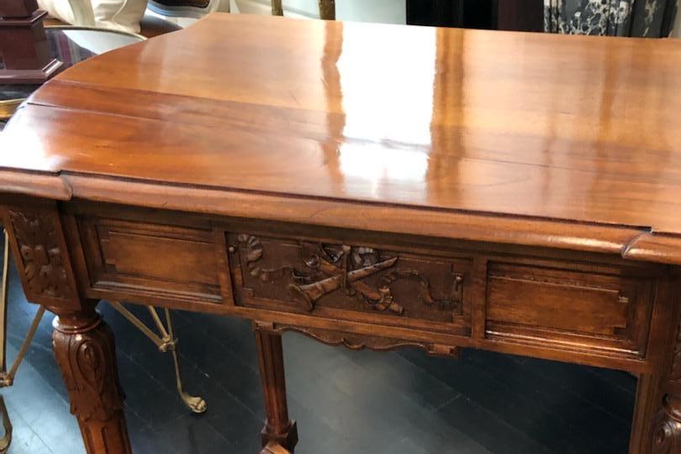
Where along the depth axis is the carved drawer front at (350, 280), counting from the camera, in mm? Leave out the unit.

1307

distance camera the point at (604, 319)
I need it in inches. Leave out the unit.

49.7

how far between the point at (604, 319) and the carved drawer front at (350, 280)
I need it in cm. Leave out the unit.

25.6

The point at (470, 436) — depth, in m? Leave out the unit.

2.252

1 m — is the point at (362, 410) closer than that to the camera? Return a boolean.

false

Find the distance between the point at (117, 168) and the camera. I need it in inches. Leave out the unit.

50.9

